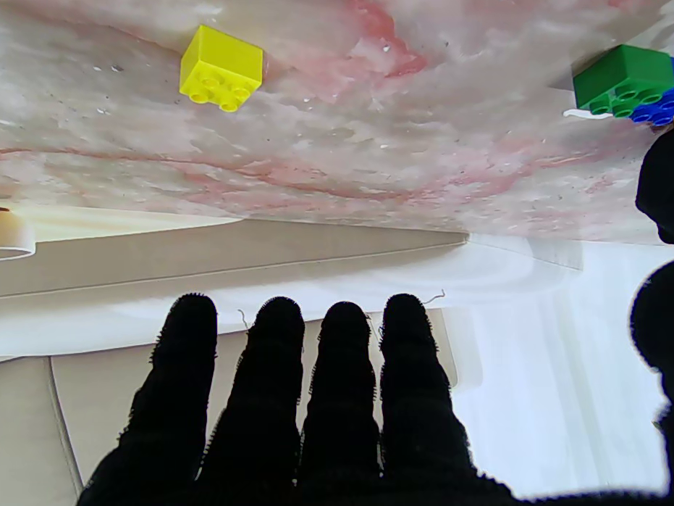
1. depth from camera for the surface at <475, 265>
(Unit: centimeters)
around 66.5 centimeters
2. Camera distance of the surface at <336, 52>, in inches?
around 8.0 inches
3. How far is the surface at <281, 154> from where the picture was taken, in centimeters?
around 32.9 centimeters
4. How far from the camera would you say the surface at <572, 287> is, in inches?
around 29.3 inches
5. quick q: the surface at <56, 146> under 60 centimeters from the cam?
yes
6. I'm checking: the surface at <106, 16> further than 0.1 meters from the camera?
yes
